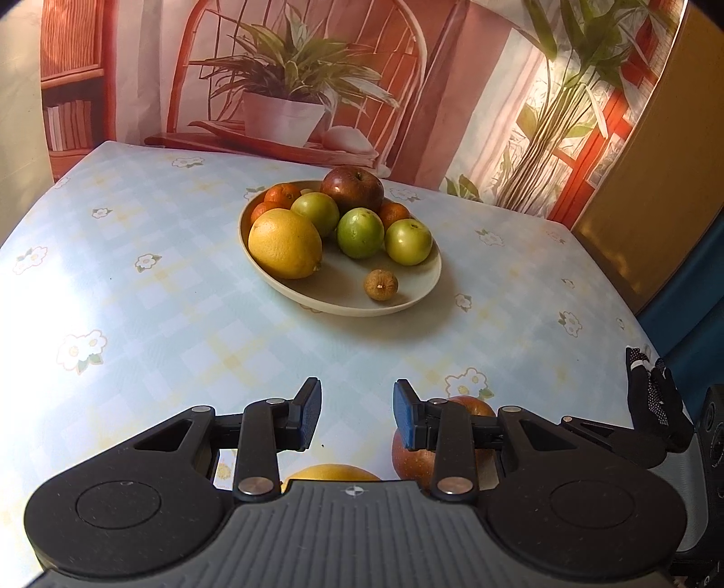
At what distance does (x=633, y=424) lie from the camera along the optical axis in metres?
0.268

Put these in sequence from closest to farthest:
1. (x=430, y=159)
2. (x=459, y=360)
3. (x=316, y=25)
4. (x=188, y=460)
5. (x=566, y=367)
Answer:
(x=188, y=460) < (x=459, y=360) < (x=566, y=367) < (x=316, y=25) < (x=430, y=159)

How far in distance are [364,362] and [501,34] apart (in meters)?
0.555

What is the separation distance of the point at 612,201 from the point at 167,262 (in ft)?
2.871

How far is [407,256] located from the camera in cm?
31.3

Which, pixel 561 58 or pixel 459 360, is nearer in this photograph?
pixel 459 360

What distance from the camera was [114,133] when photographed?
0.436 m

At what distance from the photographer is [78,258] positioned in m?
0.235

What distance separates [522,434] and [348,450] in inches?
5.73

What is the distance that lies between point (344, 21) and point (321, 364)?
0.480 meters

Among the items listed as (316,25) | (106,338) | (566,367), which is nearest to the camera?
(106,338)

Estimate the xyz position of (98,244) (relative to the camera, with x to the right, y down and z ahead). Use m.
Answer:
(-0.246, -0.059, 0.252)

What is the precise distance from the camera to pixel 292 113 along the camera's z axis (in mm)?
480

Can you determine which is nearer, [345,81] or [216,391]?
[216,391]

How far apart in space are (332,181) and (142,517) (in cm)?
32.0

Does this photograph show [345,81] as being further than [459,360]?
Yes

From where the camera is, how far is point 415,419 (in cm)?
10.6

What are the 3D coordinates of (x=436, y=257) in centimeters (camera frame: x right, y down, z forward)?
(8.1, -4.8, 32.4)

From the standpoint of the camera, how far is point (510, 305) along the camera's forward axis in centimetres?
34.4

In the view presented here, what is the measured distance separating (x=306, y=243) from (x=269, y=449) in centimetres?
19.5

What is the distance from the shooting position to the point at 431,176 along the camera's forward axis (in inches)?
23.95

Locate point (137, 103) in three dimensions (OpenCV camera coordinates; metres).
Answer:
(-0.374, -0.349, 0.414)

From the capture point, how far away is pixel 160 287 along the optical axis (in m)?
0.243
